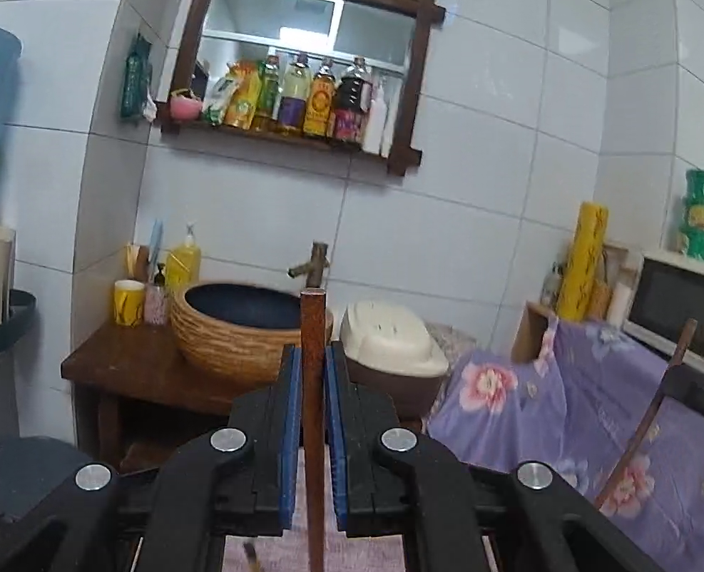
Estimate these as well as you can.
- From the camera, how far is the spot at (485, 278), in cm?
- 137.9 centimeters
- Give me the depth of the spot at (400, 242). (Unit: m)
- 1.301 meters
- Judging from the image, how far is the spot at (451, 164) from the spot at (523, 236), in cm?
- 34.8 centimeters
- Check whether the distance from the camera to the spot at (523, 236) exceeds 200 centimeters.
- No
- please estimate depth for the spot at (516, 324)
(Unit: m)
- 1.442 meters
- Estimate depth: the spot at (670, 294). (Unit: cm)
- 91.1 centimeters
